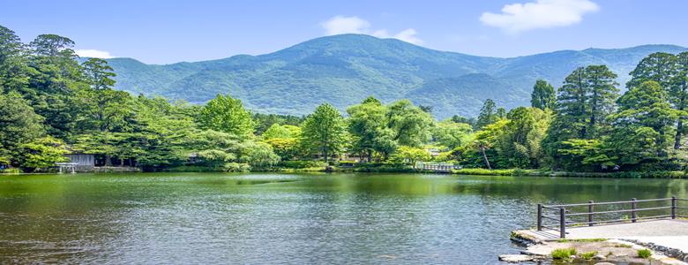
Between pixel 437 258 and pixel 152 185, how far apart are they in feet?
102

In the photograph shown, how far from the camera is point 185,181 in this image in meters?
47.3

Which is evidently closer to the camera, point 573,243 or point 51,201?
point 573,243

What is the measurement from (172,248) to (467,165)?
5349 cm

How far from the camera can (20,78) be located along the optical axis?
7144 centimetres

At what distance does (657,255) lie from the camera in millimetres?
14062

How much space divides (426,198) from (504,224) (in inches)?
435

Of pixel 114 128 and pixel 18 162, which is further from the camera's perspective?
pixel 114 128

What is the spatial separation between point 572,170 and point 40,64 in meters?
70.5

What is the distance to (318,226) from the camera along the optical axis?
21.0 m

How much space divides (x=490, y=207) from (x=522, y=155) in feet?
120

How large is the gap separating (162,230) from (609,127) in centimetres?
5178

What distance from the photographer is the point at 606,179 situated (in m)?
49.5

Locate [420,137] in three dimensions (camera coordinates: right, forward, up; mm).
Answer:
(9608, 69750, -611)

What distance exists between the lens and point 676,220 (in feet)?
64.1

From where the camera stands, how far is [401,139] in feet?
227

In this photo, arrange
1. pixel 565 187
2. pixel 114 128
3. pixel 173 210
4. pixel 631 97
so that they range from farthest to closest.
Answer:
1. pixel 114 128
2. pixel 631 97
3. pixel 565 187
4. pixel 173 210

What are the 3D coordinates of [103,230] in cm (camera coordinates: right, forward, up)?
(-854, 1969, -350)

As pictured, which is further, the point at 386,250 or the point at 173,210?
the point at 173,210

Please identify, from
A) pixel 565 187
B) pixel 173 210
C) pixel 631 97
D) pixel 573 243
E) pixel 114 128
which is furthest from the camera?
pixel 114 128

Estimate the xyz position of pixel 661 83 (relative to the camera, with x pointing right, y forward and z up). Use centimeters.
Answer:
(3353, 5841, 516)

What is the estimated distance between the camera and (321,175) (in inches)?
2335

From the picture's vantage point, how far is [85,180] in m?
47.2
